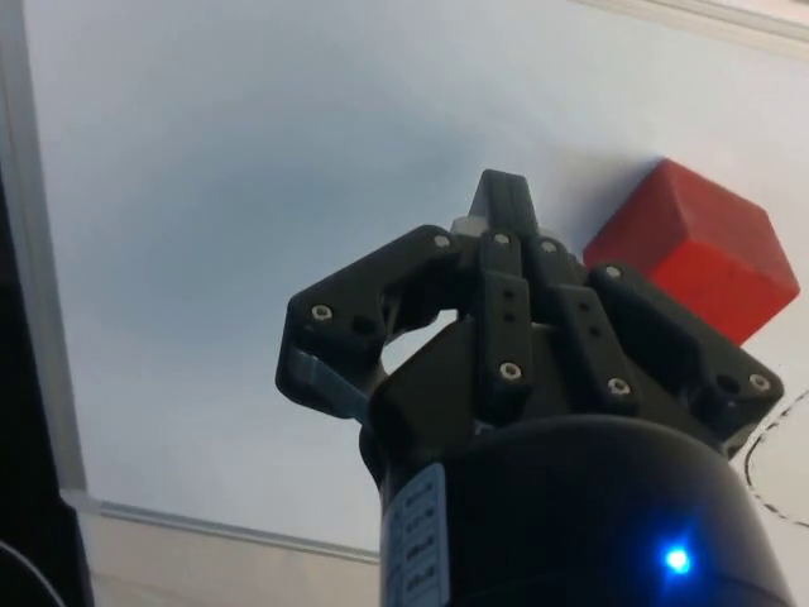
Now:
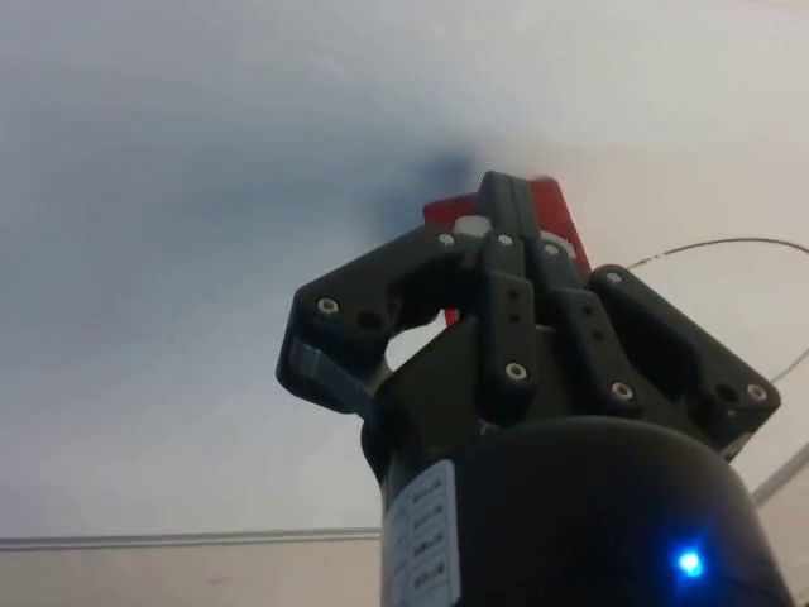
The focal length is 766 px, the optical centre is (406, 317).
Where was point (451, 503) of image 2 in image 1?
moved
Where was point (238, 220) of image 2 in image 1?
hidden
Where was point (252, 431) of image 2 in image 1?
hidden
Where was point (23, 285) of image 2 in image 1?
hidden
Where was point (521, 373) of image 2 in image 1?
moved
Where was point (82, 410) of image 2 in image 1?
hidden
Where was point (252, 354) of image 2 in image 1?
hidden
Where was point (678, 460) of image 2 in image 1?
on the gripper
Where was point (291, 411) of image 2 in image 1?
hidden
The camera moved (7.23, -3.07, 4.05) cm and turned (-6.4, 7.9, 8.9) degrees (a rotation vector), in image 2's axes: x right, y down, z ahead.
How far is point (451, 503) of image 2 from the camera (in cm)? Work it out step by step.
Same point in image 1: it moved, so can't triangulate
Depth by eye ≈ 11.0 cm
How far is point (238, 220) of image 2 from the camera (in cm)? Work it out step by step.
Same point in image 1: hidden, so can't triangulate
Depth by eye ≈ 27.9 cm
